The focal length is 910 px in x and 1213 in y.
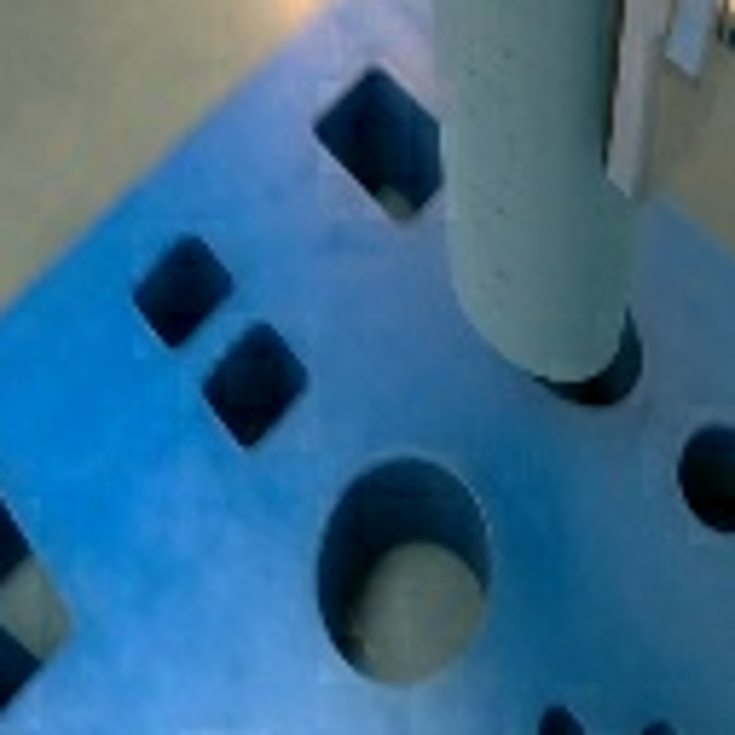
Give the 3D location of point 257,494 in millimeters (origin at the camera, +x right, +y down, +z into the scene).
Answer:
(-27, 24, 242)

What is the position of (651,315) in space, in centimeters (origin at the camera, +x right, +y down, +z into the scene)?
(7.9, -1.1, 24.6)

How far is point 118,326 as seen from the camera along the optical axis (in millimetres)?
265

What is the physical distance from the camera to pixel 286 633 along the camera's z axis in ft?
0.75

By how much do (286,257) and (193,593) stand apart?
2.94 inches

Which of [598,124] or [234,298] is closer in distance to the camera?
[598,124]

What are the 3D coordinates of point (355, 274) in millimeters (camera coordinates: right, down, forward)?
(-3, -20, 262)

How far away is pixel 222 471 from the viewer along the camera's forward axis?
245 mm

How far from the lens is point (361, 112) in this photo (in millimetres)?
299

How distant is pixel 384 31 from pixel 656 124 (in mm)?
188

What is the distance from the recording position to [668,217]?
0.841 ft

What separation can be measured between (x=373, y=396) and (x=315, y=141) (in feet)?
0.23

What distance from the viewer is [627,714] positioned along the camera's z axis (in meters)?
0.21

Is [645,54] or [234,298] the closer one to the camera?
[645,54]

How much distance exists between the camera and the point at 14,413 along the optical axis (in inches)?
10.19

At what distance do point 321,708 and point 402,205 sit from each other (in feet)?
0.48

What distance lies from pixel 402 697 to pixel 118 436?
9.2 cm

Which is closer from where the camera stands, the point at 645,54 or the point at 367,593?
the point at 645,54

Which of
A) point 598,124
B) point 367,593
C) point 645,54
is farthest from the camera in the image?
point 367,593

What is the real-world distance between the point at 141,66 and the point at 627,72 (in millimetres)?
289

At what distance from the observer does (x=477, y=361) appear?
0.25 meters

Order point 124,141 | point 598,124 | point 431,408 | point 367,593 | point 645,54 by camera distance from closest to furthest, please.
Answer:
point 645,54 < point 598,124 < point 431,408 < point 367,593 < point 124,141

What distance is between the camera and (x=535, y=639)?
0.722 feet
